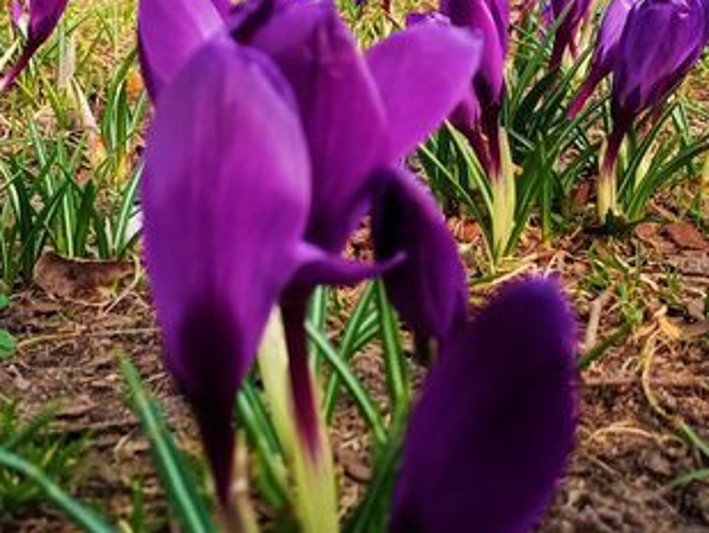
Could you figure out which of the flower stem at (301, 433) and the crocus bud at (489, 453) is farther away? Answer in a sentence.
The flower stem is further away.
Grasp planning: width of the crocus petal at (223, 223) (inches)? Tell me briefly.
Best guess: 0.7 in.
What is the length of the crocus petal at (223, 223) at its widest or tallest, whichever is longer (inches)? Tell me briefly.
1.9 in, roughly.
need distance the crocus bud at (489, 453) to the flower stem at (301, 433)
Use inches. Tell me briefly.
About 1.4 in, straight-line.
